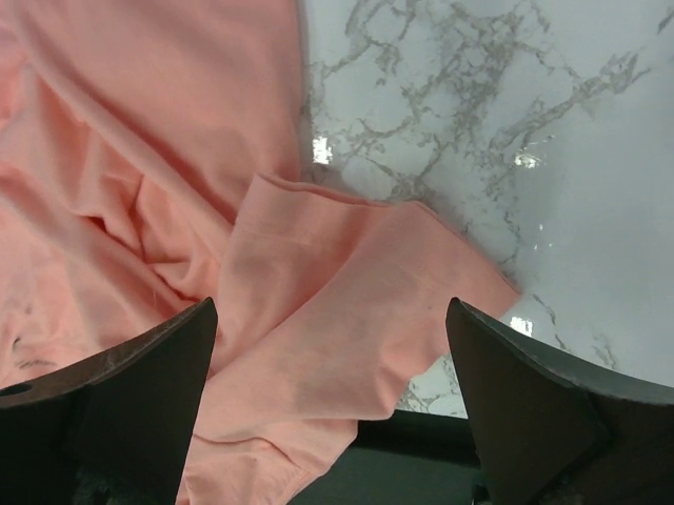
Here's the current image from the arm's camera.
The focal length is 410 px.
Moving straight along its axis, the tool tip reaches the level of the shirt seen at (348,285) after 2.6 centimeters.
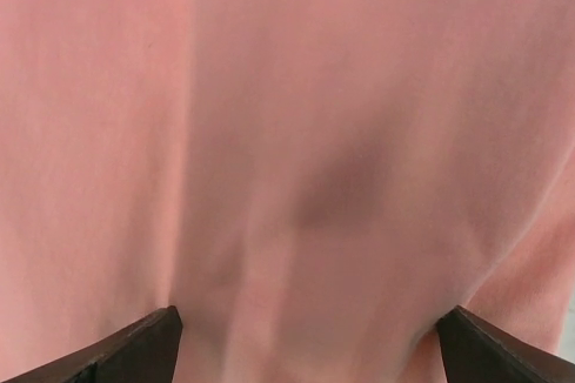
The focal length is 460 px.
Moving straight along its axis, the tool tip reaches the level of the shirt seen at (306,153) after 2.9 centimeters.
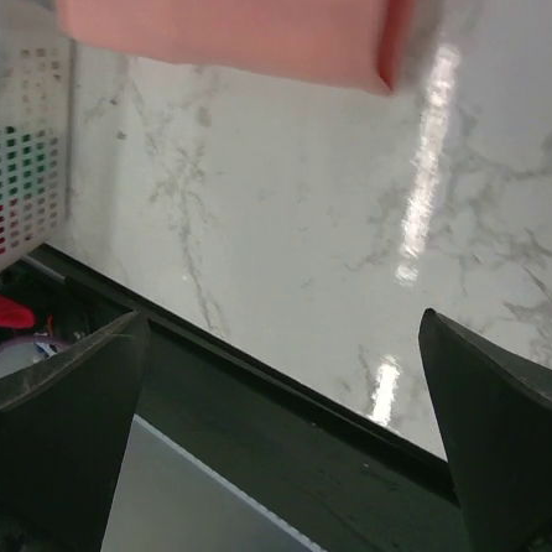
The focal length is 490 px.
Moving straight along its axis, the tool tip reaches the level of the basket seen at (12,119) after 21.7 centimeters.
